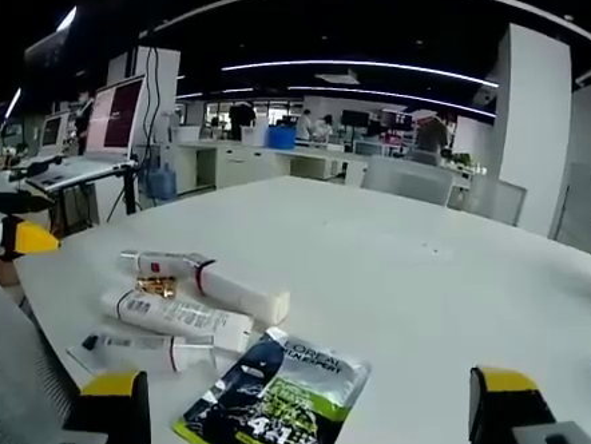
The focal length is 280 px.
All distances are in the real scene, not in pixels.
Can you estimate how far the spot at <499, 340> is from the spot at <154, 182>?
380 cm
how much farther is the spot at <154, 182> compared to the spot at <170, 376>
314 cm
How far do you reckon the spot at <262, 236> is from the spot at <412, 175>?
91 cm
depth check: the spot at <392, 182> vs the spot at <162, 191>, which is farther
The spot at <162, 191>
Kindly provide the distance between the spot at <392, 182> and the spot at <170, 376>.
122 cm
